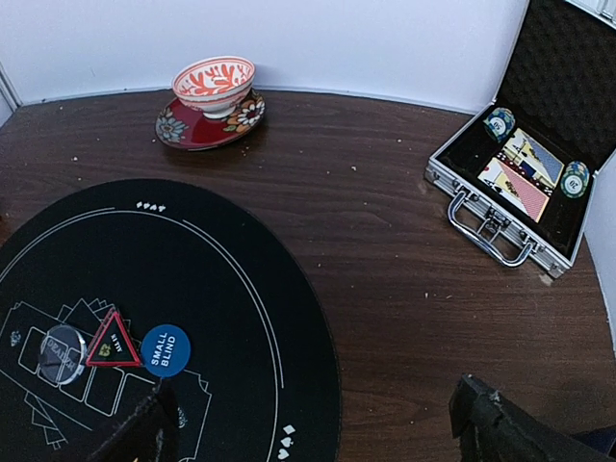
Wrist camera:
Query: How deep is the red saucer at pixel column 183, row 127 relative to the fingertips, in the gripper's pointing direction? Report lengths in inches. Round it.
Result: 15 in forward.
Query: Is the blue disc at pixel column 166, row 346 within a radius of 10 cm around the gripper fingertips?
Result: No
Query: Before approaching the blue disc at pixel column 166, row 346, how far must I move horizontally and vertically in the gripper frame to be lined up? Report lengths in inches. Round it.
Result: It's 5 in left and 4 in down in the gripper's frame.
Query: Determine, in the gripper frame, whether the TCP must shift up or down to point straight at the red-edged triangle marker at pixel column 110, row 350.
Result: You'd move down.
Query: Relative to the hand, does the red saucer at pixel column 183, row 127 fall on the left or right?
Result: Pretty sure it's left.
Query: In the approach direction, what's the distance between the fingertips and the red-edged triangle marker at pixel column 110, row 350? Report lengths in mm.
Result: It's 118 mm.
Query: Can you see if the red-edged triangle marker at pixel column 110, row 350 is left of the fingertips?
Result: Yes
